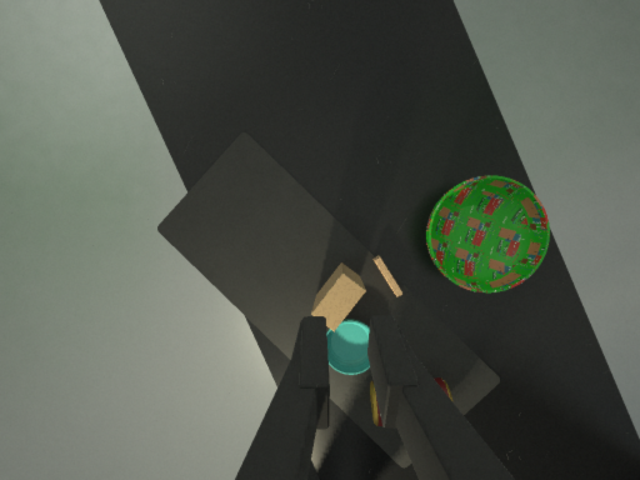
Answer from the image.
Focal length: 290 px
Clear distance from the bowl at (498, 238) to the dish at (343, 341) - 14.6 centimeters
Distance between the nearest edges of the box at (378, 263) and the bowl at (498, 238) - 6.7 centimeters
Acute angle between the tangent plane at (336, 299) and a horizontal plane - 0°
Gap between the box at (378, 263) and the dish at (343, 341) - 6.9 centimeters
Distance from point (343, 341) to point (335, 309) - 13.9 centimeters
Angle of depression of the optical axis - 85°
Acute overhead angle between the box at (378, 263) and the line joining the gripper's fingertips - 58°
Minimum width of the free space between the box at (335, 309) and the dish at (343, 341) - 1.8 centimeters
